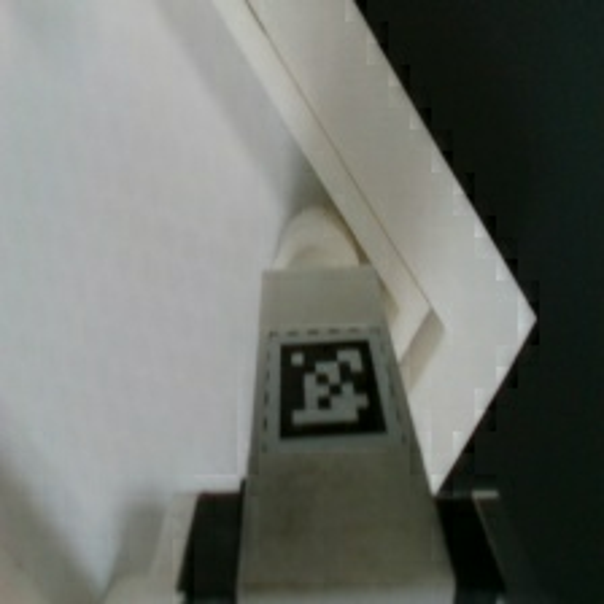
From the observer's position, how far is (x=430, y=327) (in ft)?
0.44

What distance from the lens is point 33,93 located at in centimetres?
15.2

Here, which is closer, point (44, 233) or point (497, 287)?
point (497, 287)

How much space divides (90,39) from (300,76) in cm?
7.9

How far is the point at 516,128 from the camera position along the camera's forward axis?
151 millimetres

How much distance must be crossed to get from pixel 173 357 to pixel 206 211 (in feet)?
0.11

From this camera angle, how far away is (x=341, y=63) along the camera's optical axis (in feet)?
0.41

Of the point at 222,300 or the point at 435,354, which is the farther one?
the point at 222,300

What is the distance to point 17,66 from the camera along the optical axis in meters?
0.15

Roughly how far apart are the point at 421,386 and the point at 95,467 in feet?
0.42

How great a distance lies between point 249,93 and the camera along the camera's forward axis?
150 millimetres

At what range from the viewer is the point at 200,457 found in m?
0.17

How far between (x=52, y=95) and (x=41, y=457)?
8.0cm

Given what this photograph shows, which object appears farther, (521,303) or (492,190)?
(492,190)

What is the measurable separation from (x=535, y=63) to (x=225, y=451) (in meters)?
0.14

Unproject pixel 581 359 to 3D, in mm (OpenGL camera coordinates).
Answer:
(104, -13, -162)

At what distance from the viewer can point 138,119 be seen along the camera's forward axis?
0.499ft

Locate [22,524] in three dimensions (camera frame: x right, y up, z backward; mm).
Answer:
(-116, -52, -174)

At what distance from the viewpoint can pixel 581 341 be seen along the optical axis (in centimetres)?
16.1

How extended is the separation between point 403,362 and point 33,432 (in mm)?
144

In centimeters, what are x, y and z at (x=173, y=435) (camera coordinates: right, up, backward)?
(-5.2, -3.0, -16.7)
